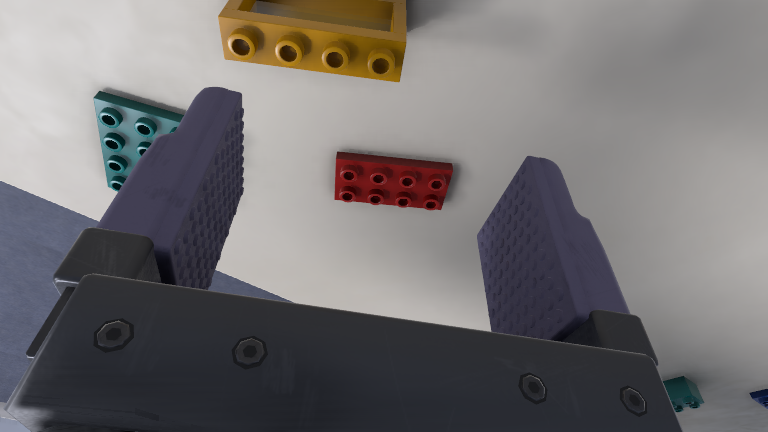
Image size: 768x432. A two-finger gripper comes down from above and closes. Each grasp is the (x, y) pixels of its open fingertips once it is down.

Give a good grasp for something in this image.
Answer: [[324, 165], [459, 184]]

